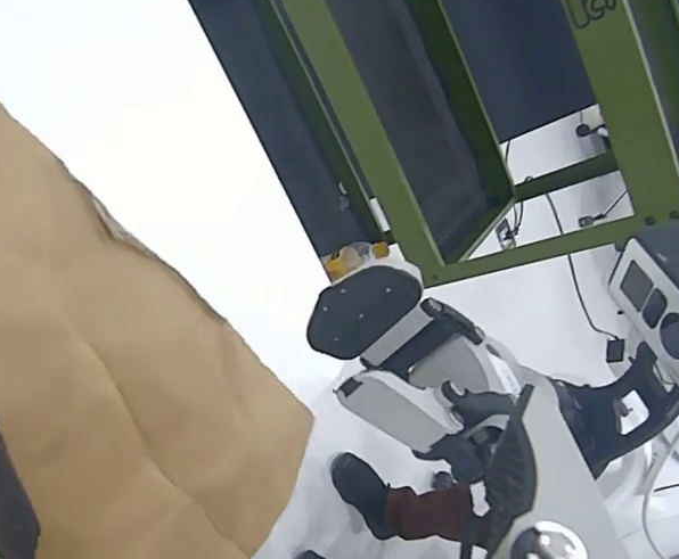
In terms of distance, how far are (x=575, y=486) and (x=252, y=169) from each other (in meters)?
0.371

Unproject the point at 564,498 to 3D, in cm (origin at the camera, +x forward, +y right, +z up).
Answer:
(9.6, 3.9, -3.8)

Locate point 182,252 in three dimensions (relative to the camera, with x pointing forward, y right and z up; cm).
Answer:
(36.8, -10.6, 1.9)

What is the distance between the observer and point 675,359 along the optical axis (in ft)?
0.760

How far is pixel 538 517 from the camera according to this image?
91 mm

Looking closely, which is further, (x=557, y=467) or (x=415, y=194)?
(x=415, y=194)

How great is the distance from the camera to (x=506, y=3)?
3.535 feet

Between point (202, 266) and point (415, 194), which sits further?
point (415, 194)

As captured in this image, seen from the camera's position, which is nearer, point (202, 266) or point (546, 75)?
point (202, 266)

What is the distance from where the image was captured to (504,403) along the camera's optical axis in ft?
0.826

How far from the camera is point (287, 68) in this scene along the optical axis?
44.63 inches

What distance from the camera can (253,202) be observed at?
42.5cm

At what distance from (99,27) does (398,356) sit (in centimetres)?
28.6

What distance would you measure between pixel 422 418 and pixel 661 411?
0.113 m

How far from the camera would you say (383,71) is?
960mm

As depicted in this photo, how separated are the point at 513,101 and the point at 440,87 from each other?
152mm

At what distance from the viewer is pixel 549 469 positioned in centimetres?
10.1
